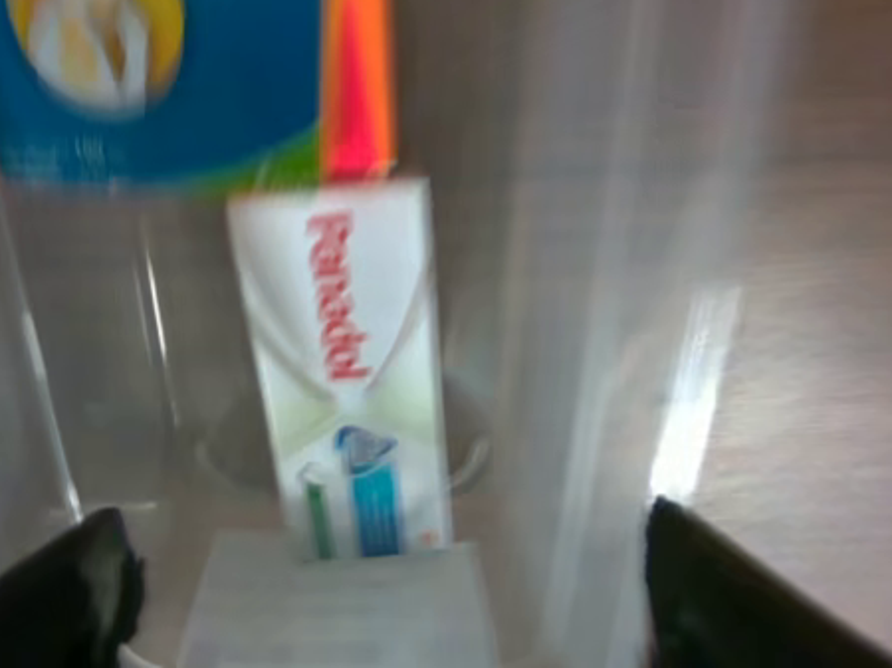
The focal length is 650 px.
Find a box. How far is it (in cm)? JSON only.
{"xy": [334, 258], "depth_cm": 17.1}
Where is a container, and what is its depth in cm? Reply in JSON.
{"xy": [589, 64], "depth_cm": 17.9}
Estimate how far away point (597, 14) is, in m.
0.174
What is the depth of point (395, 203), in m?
0.166
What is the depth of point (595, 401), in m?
0.219
